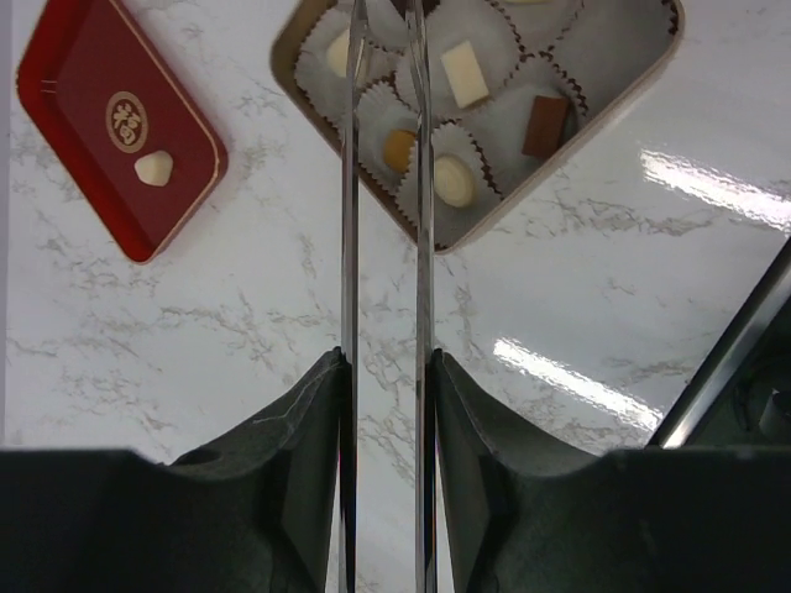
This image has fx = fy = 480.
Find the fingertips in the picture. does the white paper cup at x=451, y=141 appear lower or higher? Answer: In the picture, the white paper cup at x=451, y=141 appears higher than the fingertips.
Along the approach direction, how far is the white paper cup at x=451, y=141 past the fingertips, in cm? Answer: About 20.7 cm along the axis.
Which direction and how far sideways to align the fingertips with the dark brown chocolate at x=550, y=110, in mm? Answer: Around 99 mm to the right.
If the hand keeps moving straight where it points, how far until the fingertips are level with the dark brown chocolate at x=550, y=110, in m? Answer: 0.195 m from the fingertips.
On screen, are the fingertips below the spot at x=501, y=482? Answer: No.
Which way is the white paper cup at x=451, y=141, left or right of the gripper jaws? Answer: Right, as far as I can tell.
